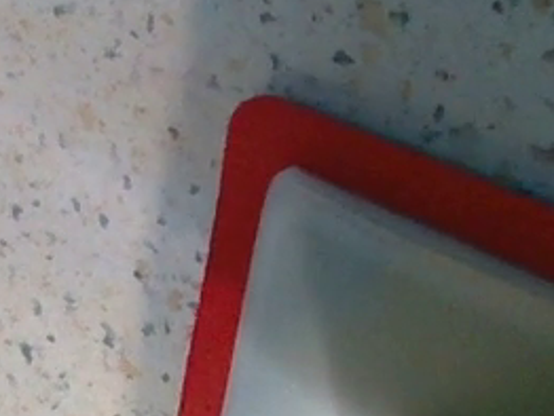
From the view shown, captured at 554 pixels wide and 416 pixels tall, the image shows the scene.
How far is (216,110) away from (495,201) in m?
0.04

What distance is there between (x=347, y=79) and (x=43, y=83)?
0.06 m

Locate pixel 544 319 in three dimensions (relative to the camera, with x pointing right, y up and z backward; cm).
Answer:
(2.6, -1.1, -8.5)

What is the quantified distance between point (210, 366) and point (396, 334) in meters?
0.03

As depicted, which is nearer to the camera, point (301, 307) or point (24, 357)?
point (301, 307)

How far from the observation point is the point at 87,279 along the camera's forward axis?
139 mm

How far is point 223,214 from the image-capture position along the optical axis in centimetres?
11.1

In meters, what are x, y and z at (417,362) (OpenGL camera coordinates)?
(0.015, -0.017, -0.095)

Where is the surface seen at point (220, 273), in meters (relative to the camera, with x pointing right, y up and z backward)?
(-0.008, -0.009, -0.114)

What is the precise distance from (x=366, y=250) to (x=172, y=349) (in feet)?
0.15

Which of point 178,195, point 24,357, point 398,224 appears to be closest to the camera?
point 398,224

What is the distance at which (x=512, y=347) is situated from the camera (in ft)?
0.29

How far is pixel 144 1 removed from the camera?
0.12 metres

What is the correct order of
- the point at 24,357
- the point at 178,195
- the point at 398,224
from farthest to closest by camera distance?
the point at 24,357
the point at 178,195
the point at 398,224

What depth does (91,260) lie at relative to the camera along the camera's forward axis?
0.448 feet

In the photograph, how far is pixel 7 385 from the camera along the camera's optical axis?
0.538 feet

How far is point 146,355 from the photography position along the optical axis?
0.13 metres

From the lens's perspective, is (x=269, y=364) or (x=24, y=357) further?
(x=24, y=357)

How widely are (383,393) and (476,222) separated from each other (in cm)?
2.3

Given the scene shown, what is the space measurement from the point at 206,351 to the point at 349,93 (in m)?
0.04

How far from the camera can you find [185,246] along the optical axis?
0.401 ft

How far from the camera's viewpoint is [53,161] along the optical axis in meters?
0.14
